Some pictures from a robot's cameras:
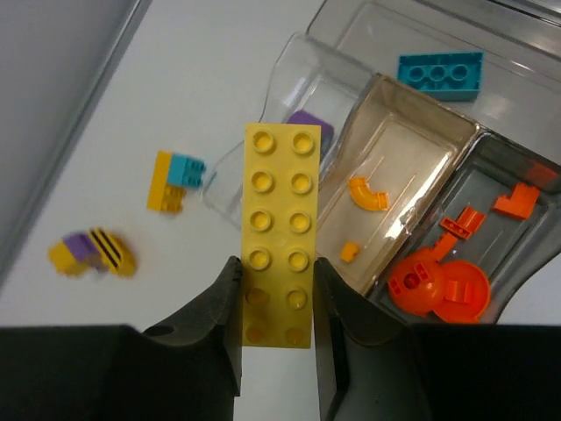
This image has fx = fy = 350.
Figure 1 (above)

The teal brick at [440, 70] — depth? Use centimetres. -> 27.5 centimetres
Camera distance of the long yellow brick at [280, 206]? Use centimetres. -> 13.5 centimetres
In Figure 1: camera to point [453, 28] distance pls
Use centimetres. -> 29.2 centimetres
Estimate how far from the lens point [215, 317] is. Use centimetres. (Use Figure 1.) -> 8.4 centimetres
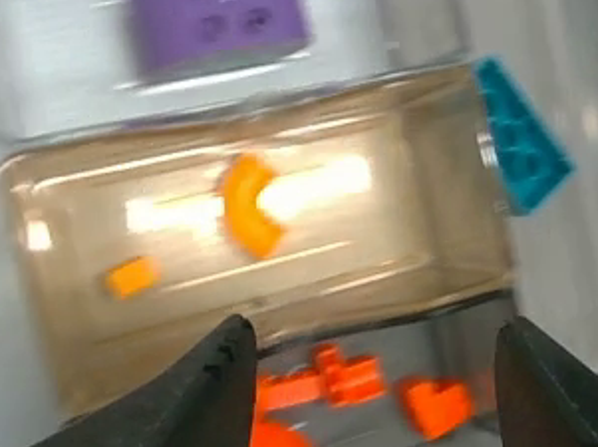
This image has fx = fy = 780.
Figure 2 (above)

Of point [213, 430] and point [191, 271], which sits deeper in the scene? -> point [191, 271]
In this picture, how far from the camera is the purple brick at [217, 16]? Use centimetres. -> 27.4 centimetres
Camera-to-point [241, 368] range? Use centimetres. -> 12.9 centimetres
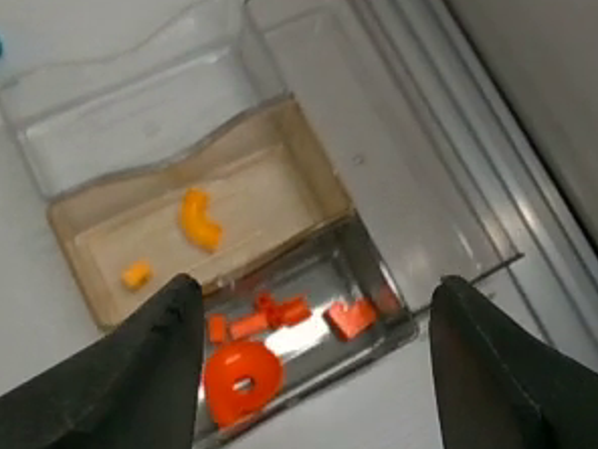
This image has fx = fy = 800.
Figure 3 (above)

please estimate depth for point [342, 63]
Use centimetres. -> 55.8 centimetres
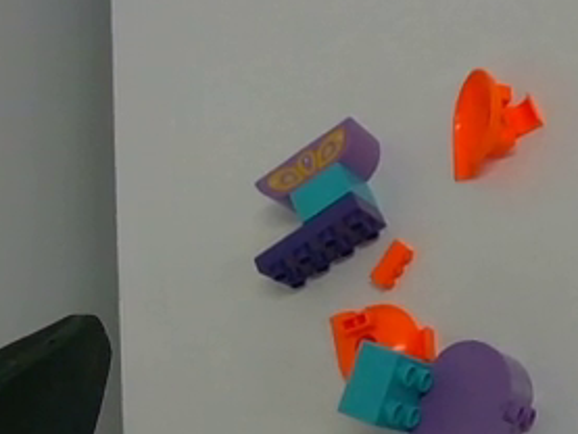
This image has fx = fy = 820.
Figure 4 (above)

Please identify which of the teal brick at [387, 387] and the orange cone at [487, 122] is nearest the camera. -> the teal brick
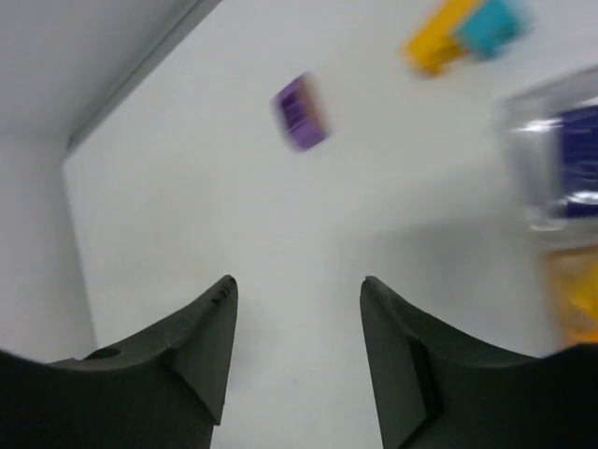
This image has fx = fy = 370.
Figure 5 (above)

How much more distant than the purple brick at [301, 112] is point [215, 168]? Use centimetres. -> 12.3 centimetres
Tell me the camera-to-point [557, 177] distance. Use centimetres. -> 20.1 centimetres
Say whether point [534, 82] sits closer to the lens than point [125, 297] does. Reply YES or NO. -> YES
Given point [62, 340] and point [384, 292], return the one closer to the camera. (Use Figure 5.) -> point [384, 292]
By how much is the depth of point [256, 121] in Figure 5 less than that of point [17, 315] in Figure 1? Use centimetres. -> 7.1 centimetres
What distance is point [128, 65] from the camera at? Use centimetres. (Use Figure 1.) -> 42.4 centimetres
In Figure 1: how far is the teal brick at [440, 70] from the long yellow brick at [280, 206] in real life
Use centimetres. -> 22.0 centimetres
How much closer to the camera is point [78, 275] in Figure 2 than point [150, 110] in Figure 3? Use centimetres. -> 23.1 centimetres
